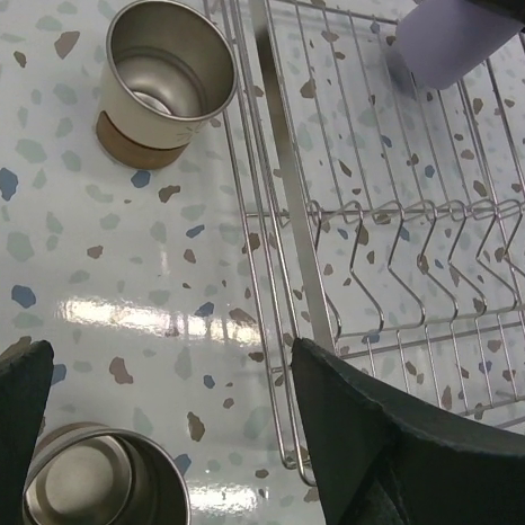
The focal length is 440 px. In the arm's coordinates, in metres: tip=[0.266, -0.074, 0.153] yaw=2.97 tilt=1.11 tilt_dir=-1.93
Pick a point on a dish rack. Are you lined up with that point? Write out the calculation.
Dish rack: at (397, 208)
Going straight down, the gripper lands at: (102, 362)
Error right in the picture ≈ 0.262 m
Error up in the picture ≈ 0.142 m
Picture right, in the arm's axes = (cos(yaw), sin(yaw)) = (cos(2.97), sin(2.97)) = (-0.985, 0.171)
Picture up, in the arm's axes = (-sin(yaw), cos(yaw)) = (-0.171, -0.985)
Move = error right × picture right + error up × picture up = 0.262 × (-0.985, 0.171) + 0.142 × (-0.171, -0.985) = (-0.282, -0.095) m
Goal = tip + move = (0.266, -0.074) + (-0.282, -0.095) = (-0.016, -0.169) m
Length of the move = √((-0.282)² + (-0.095)²) = 0.298 m
Lined up (within 0.02 m)? 0.298 ≥ 0.02, so no
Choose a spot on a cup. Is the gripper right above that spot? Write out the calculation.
Cup: at (169, 72)
Going straight down, the gripper lands at: (102, 362)
Error right in the picture ≈ 0.030 m
Error up in the picture ≈ 0.196 m
Picture right, in the arm's axes = (cos(yaw), sin(yaw)) = (cos(2.97), sin(2.97)) = (-0.985, 0.171)
Picture up, in the arm's axes = (-sin(yaw), cos(yaw)) = (-0.171, -0.985)
Move = error right × picture right + error up × picture up = 0.030 × (-0.985, 0.171) + 0.196 × (-0.171, -0.985) = (-0.063, -0.188) m
Goal = tip + move = (0.266, -0.074) + (-0.063, -0.188) = (0.203, -0.262) m
Length of the move = √((-0.063)² + (-0.188)²) = 0.198 m
Lined up (within 0.02 m)? 0.198 ≥ 0.02, so no
